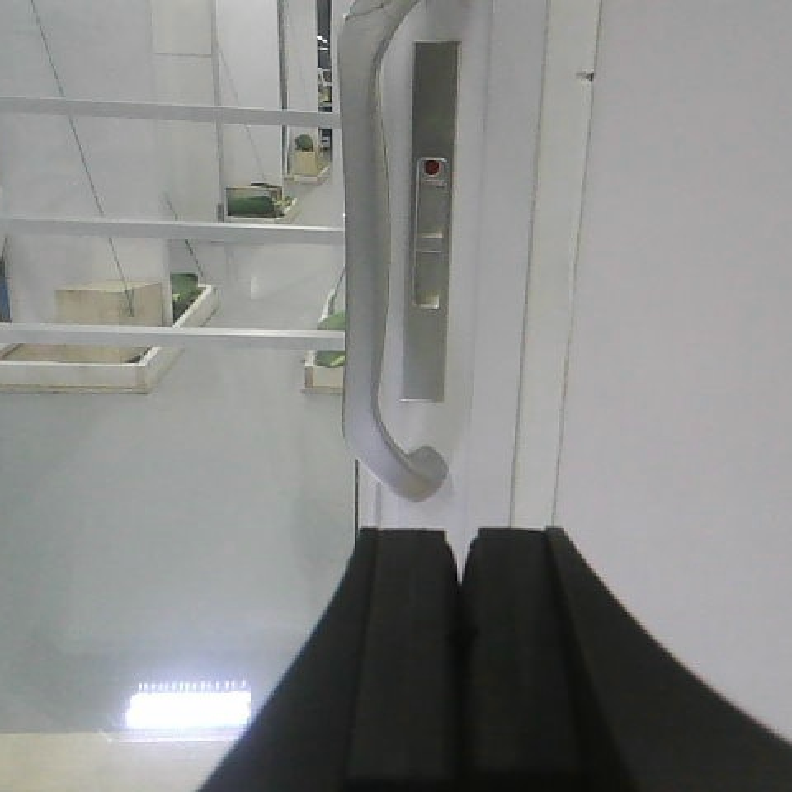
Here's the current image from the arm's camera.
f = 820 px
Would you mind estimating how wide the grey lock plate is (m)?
The breadth of the grey lock plate is about 0.025 metres.
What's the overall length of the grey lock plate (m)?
At full length, the grey lock plate measures close to 0.217 metres.
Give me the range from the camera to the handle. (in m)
The distance from the camera to the handle is 0.439 metres.
